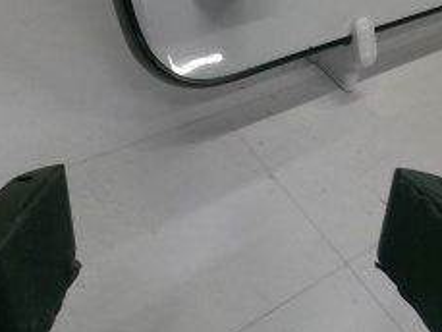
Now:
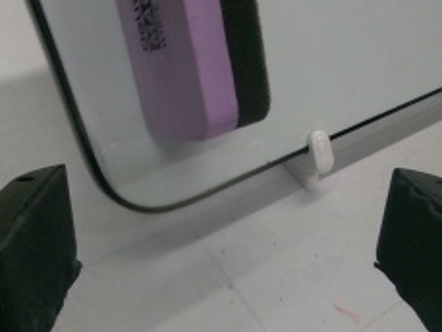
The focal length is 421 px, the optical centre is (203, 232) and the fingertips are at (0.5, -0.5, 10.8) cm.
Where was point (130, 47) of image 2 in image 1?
out of view
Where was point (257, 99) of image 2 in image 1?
out of view
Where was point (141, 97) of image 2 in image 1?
out of view
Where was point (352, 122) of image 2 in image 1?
[396, 16]
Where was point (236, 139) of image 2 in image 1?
[280, 15]
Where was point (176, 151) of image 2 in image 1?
[219, 16]
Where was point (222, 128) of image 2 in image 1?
out of view
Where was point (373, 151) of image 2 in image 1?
[411, 58]
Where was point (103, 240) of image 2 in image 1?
[132, 125]
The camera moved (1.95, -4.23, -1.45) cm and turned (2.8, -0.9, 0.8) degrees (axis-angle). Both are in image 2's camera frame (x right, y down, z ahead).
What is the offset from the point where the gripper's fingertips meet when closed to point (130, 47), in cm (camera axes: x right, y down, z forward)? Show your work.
Match in image 1: out of view, so can't triangulate
Estimated depth ≈ 16.1 cm
Right of the camera = (x - centre x) × depth / focal length = (130 - 203) × 16.1 / 421 = -2.8 cm
Down from the camera = (y - centre y) × depth / focal length = (47 - 232) × 16.1 / 421 = -7.1 cm
From the fingertips = (right, down, depth) - fingertips = (-2.8, -7.1, 16.1) - (0.5, -0.5, 10.8) = (-3.3, -6.6, 5.3) cm
Would closing now pinch that exact spot? no
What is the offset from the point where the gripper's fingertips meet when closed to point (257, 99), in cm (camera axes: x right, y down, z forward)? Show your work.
Match in image 1: out of view, so can't triangulate
Estimated depth ≈ 13.7 cm
Right of the camera = (x - centre x) × depth / focal length = (257 - 203) × 13.7 / 421 = 1.8 cm
Down from the camera = (y - centre y) × depth / focal length = (99 - 232) × 13.7 / 421 = -4.3 cm
From the fingertips = (right, down, depth) - fingertips = (1.8, -4.3, 13.7) - (0.5, -0.5, 10.8) = (1.3, -3.8, 2.9) cm
Would closing now pinch that exact spot? no
